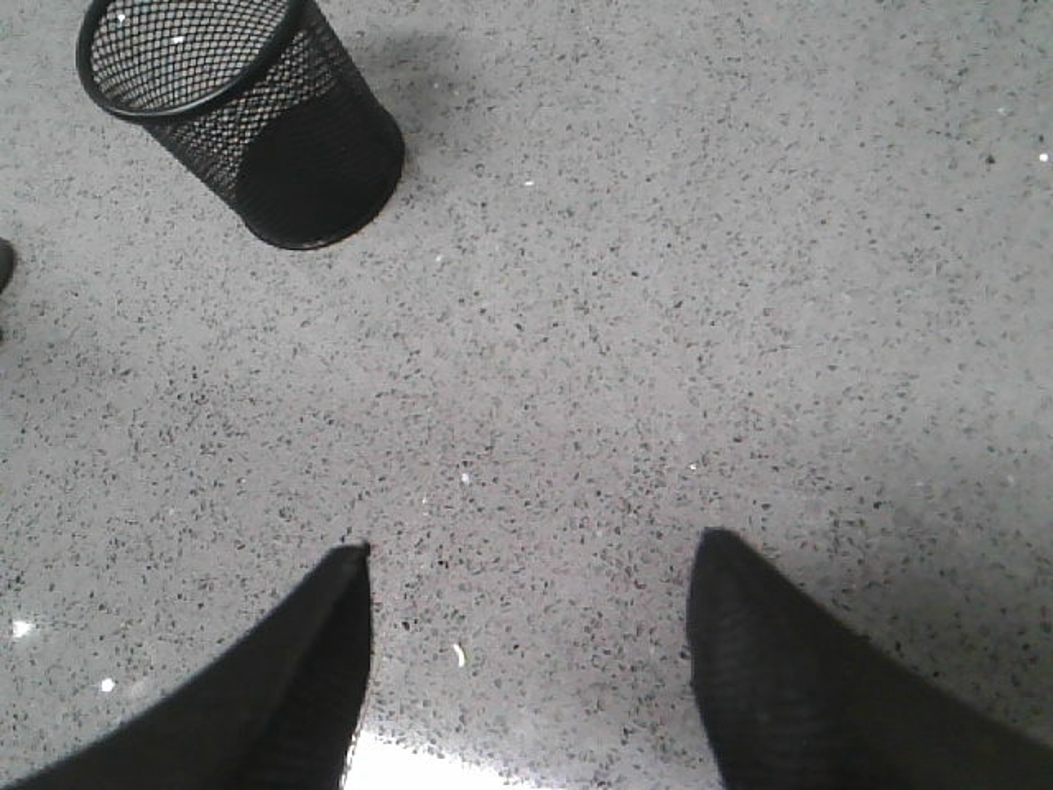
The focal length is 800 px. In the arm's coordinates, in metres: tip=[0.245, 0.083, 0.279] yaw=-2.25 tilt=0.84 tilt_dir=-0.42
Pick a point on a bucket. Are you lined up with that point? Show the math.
Bucket: at (249, 116)
Where the gripper would land if it went straight down: (674, 682)
Gap right in the picture ≈ -0.119 m
Gap up in the picture ≈ 0.185 m
Picture right, in the arm's axes = (cos(yaw), sin(yaw)) = (cos(-2.25), sin(-2.25)) = (-0.628, -0.778)
Picture up, in the arm's axes = (-sin(yaw), cos(yaw)) = (0.778, -0.628)
Move = gap right × picture right + gap up × picture up = -0.119 × (-0.628, -0.778) + 0.185 × (0.778, -0.628) = (0.219, -0.024) m
Goal = tip + move = (0.245, 0.083) + (0.219, -0.024) = (0.464, 0.059) m
Distance to move = √(0.219² + (-0.024)²) = 0.220 m
Lined up (within 0.02 m)? 0.220 ≥ 0.02, so no
